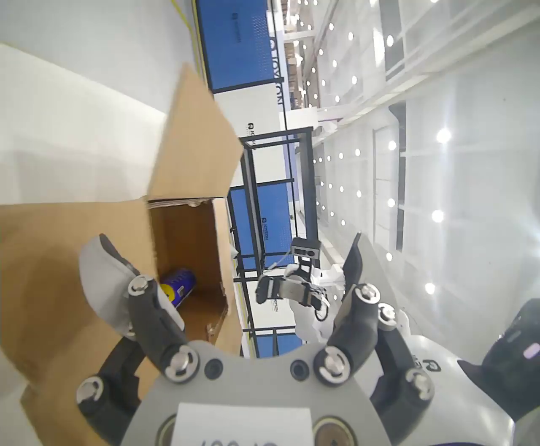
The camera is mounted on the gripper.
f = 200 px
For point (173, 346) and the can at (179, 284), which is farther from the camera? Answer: can at (179, 284)
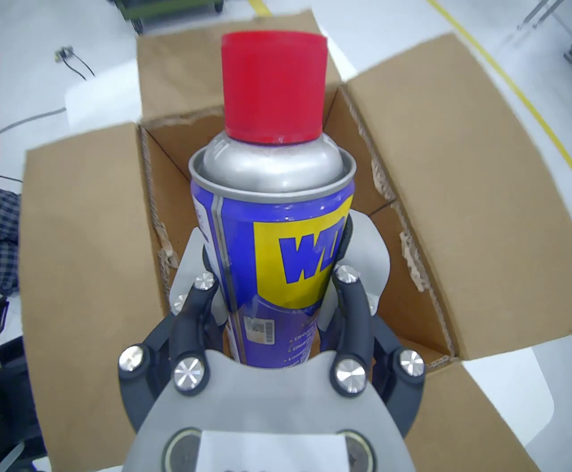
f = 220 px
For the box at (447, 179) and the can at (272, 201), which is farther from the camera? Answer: box
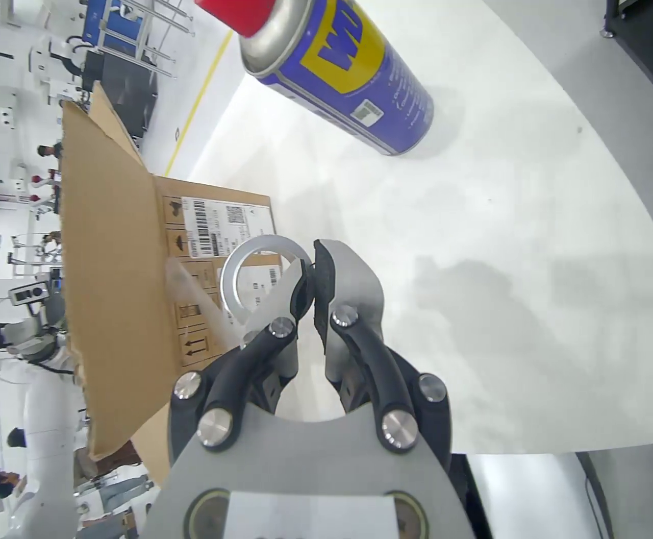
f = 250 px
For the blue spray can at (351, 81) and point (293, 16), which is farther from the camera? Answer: blue spray can at (351, 81)
